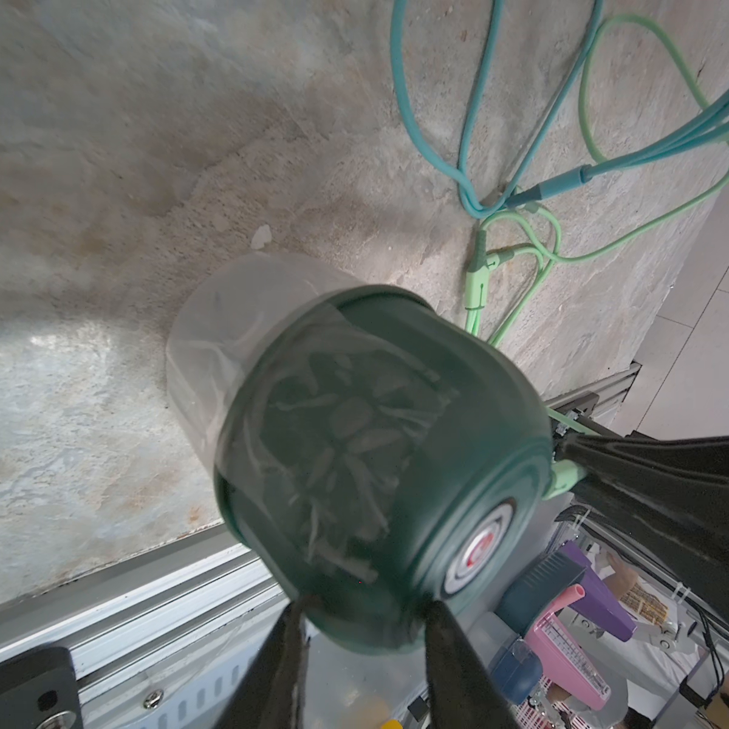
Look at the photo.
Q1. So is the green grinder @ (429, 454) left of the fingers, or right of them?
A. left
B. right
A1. B.

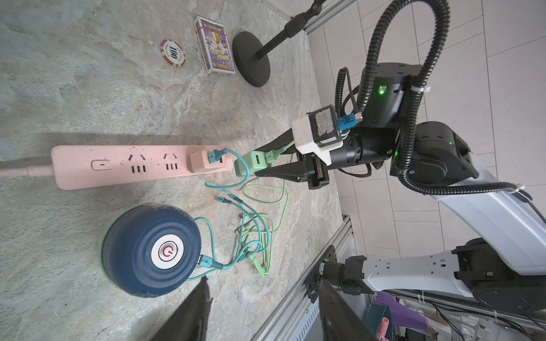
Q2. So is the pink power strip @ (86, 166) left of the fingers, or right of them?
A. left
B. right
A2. A.

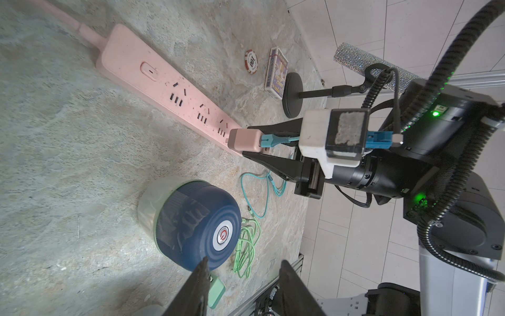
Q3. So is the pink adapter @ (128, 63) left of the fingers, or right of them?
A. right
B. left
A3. B.

